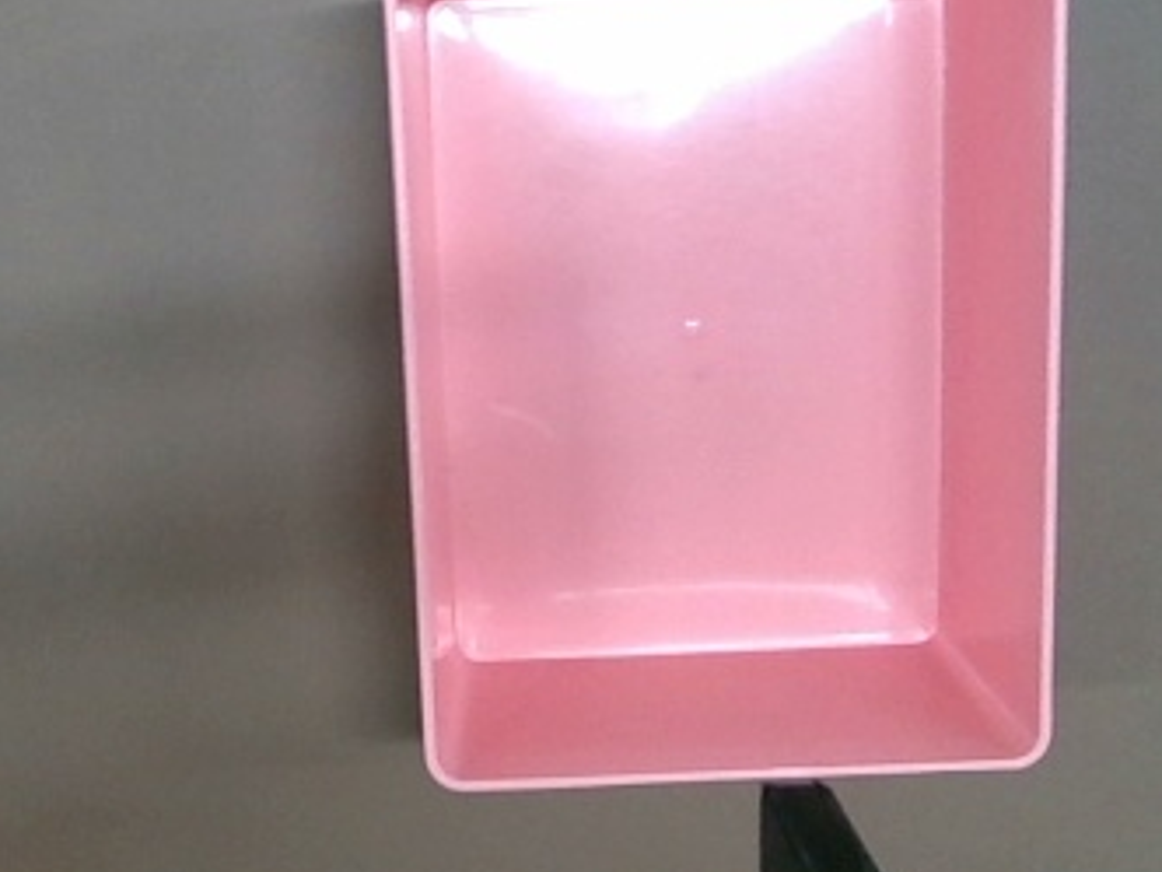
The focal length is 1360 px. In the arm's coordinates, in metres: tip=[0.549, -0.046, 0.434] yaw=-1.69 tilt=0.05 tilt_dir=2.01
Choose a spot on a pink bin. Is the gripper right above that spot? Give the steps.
Pink bin: at (1009, 344)
Where the gripper would land: (460, 308)
Gap right in the picture ≈ 0.216 m
Gap up in the picture ≈ -0.006 m
Picture right, in the arm's axes = (cos(yaw), sin(yaw)) = (cos(-1.69), sin(-1.69)) = (-0.119, -0.993)
Picture up, in the arm's axes = (-sin(yaw), cos(yaw)) = (0.993, -0.119)
Move = gap right × picture right + gap up × picture up = 0.216 × (-0.119, -0.993) + (-0.006) × (0.993, -0.119) = (-0.032, -0.214) m
Target = tip + move = (0.549, -0.046) + (-0.032, -0.214) = (0.517, -0.260) m
Length of the move = √((-0.032)² + (-0.214)²) = 0.216 m
Lined up (within 0.02 m)? 0.216 ≥ 0.02, so no
